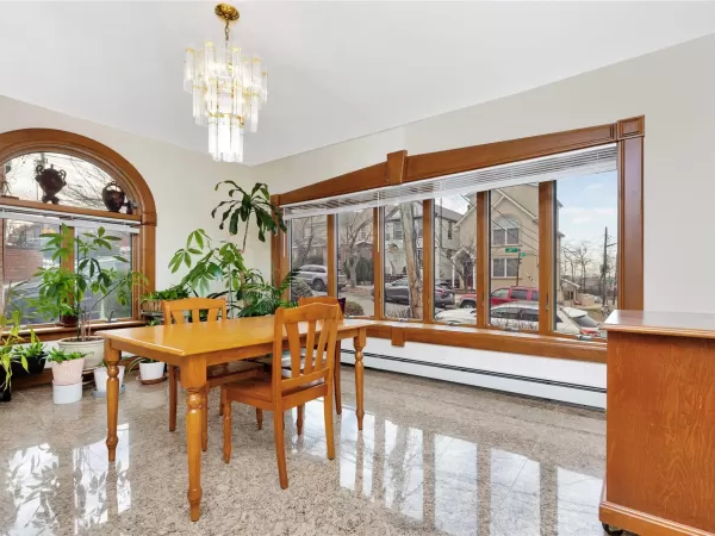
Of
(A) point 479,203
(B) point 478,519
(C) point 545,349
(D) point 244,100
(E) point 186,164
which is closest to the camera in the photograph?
(B) point 478,519

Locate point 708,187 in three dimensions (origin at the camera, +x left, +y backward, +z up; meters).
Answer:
(-2.25, -2.48, 0.52)

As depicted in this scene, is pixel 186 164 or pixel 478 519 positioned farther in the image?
pixel 186 164

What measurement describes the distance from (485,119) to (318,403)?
2810mm

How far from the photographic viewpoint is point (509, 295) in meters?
3.52

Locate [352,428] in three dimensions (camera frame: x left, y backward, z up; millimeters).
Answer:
(36, -2631, -1086)

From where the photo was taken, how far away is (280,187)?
5.11m

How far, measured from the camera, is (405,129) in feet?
12.8

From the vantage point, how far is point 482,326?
12.1 ft

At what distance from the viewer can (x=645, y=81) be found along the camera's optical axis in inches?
106

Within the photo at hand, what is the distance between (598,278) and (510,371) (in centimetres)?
102

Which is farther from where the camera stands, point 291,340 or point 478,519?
point 291,340

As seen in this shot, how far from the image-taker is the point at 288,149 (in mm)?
4749

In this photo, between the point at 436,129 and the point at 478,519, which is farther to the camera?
the point at 436,129

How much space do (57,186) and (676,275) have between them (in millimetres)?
5277

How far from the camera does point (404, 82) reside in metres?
3.19

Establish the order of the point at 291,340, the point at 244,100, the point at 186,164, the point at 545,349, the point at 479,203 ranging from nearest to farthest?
the point at 291,340
the point at 244,100
the point at 545,349
the point at 479,203
the point at 186,164

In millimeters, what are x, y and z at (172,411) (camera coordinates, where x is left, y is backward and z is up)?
(1222, -2565, -946)

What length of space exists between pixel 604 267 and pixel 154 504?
10.8 feet

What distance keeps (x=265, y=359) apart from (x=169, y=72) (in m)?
2.47

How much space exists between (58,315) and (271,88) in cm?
290

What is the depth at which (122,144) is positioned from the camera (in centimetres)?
414

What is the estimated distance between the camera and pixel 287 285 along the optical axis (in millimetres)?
4397
